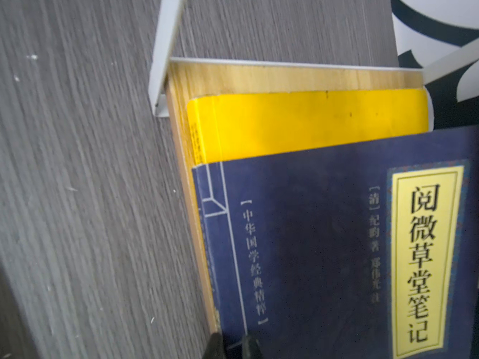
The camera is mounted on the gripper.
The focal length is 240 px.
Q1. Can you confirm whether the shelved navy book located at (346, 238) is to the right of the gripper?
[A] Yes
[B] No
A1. A

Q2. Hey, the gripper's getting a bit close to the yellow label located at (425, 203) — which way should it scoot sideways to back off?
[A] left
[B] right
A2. A

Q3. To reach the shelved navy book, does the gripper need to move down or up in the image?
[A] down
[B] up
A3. B

